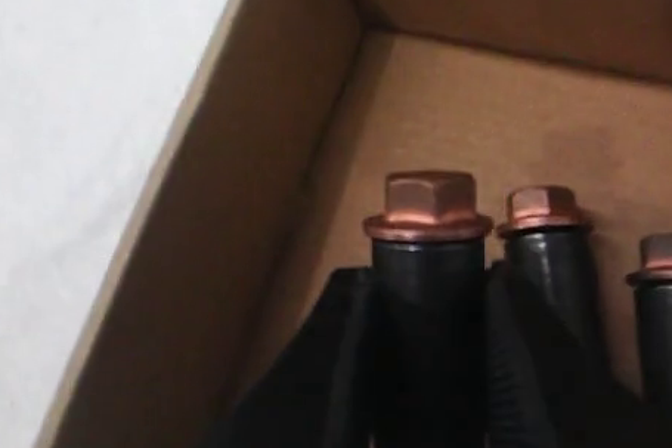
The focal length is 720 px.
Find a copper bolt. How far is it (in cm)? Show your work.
Position in the image: (429, 203)
Edges: (428, 170), (428, 240)
Size in the image = 240 − 170 = 70 px
Real size ≈ 1.1 cm
Depth = focal length × real size / size in the image = 720 × 1.1 / 70 = 11.3 cm
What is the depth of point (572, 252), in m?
0.162
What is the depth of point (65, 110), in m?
0.222
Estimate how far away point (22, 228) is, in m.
0.208
